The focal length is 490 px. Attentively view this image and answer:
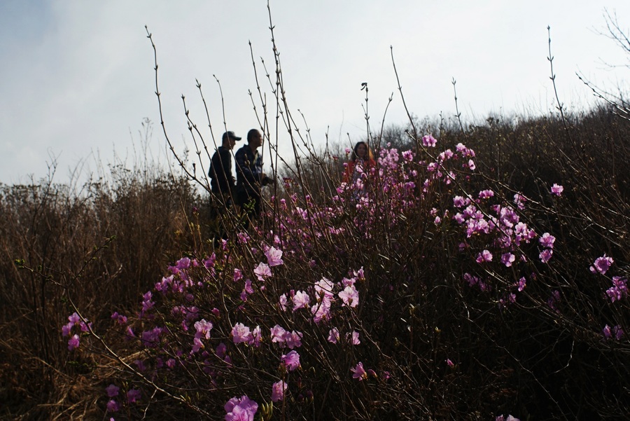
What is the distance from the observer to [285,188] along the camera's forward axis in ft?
8.66

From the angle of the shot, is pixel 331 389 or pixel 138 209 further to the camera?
pixel 138 209

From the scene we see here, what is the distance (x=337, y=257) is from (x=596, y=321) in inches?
46.5

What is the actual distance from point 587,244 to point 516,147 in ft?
14.2

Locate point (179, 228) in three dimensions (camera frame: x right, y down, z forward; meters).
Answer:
(-1.55, 0.20, 5.56)

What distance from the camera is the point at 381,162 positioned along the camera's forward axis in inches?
157

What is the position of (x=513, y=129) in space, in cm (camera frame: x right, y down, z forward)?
(366, -150, 895)

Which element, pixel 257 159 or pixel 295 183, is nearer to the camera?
pixel 295 183

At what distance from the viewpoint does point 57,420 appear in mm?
3094

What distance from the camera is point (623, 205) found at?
7.14ft

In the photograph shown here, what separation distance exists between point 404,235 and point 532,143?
430 centimetres

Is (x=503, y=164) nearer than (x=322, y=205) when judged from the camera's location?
No

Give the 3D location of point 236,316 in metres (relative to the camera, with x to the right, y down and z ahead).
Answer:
(-0.42, 0.58, 2.62)

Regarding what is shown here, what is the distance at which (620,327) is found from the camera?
1859mm

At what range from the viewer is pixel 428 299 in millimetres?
2471

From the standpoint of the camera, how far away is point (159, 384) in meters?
3.01

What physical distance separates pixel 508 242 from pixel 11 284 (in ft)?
12.3

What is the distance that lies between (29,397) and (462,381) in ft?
9.43

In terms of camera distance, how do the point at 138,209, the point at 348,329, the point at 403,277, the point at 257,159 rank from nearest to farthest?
the point at 348,329, the point at 403,277, the point at 138,209, the point at 257,159

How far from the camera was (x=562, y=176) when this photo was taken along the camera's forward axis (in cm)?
358

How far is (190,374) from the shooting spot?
2.09m

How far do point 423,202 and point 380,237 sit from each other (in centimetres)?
34

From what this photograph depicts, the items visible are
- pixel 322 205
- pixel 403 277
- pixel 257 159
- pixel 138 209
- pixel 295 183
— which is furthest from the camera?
pixel 257 159
